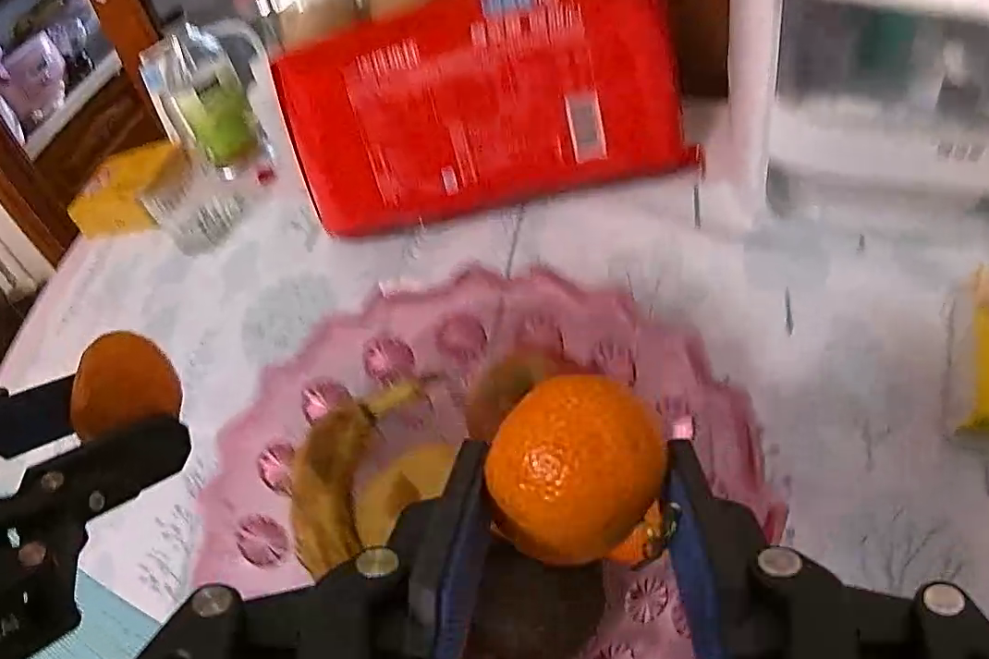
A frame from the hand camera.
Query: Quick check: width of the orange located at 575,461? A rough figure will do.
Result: 0.03 meters
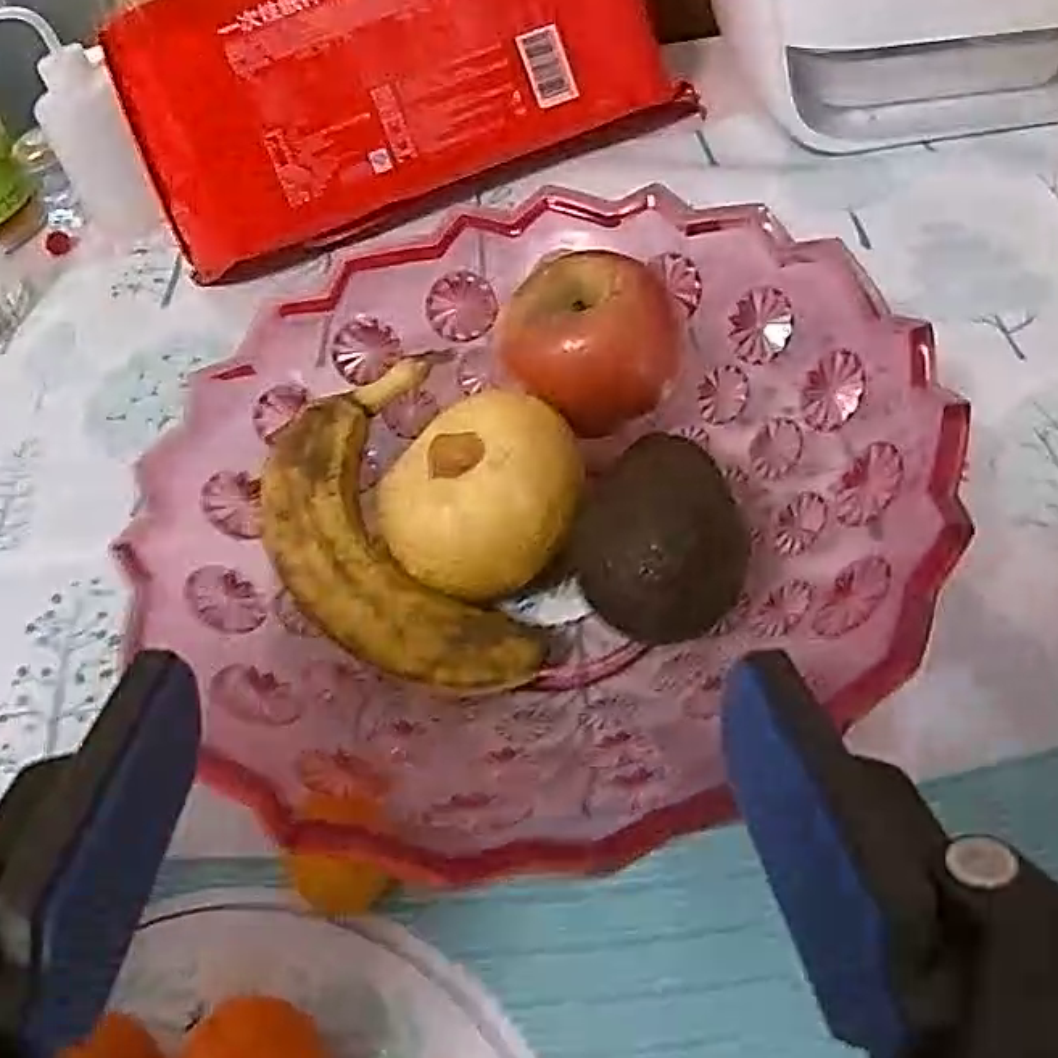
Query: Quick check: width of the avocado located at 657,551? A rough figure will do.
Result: 0.06 meters
